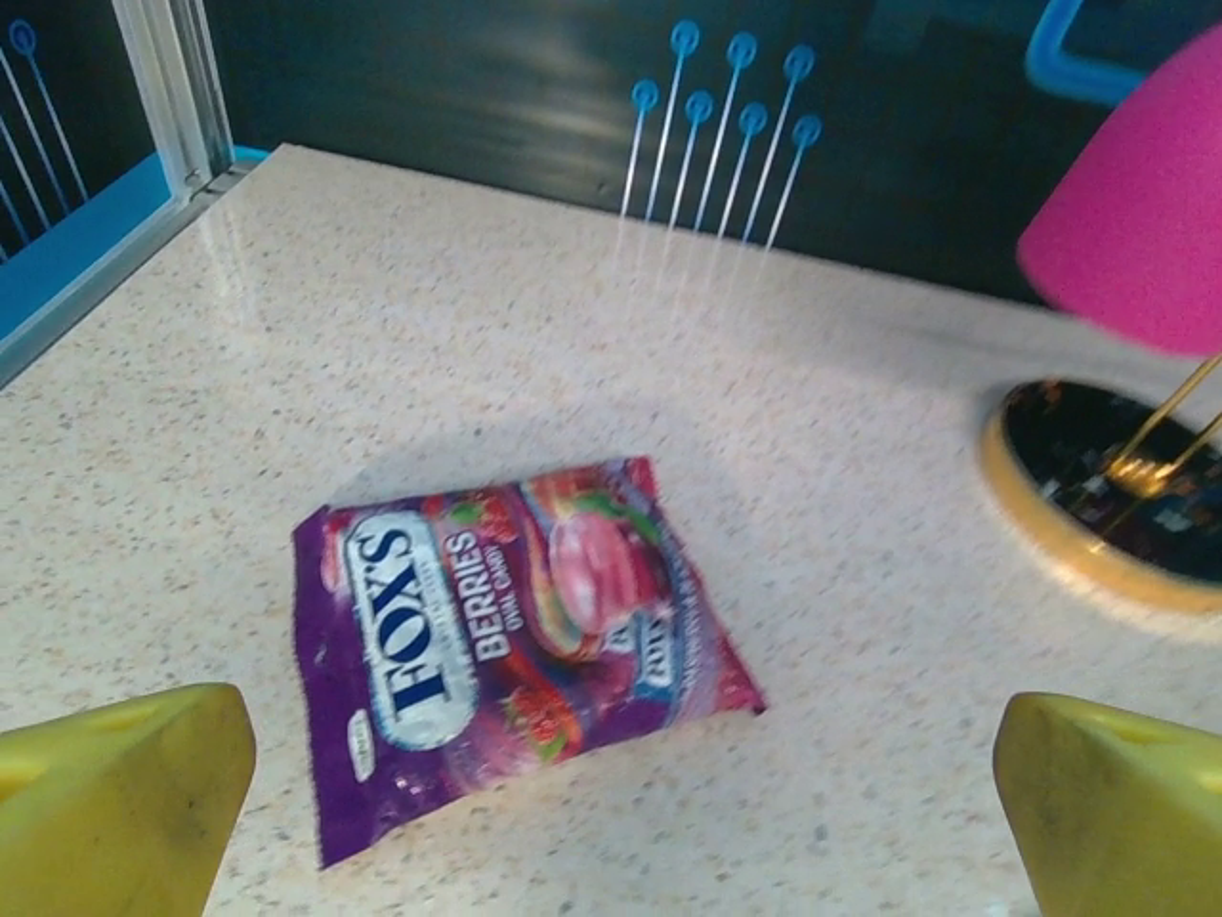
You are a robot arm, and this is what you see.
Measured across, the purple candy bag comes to 15.4 centimetres.
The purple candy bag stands 3.4 centimetres high.
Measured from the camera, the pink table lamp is 24.4 centimetres away.
